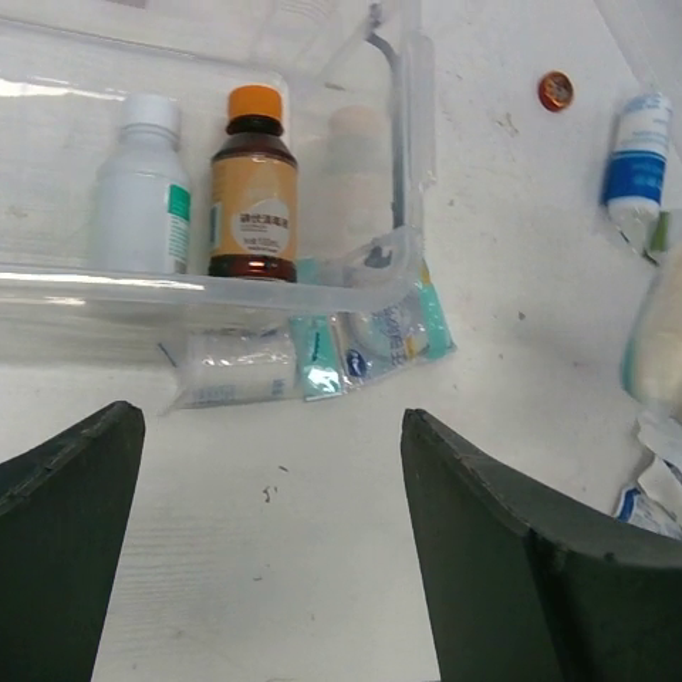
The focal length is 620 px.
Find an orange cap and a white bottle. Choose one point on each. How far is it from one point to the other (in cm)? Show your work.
Orange cap: at (253, 98), depth ≈ 30.7 cm
White bottle: at (144, 199), depth ≈ 27.7 cm
Difference across the image ≈ 7.5 cm
Depth difference = 30.7 − 27.7 = 3.0 cm
Distance = √(difference across the image² + depth difference²) = √(7.5² + 3.0²) = 8.1 cm
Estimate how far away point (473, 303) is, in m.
0.385
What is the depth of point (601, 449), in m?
0.411
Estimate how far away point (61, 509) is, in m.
0.100
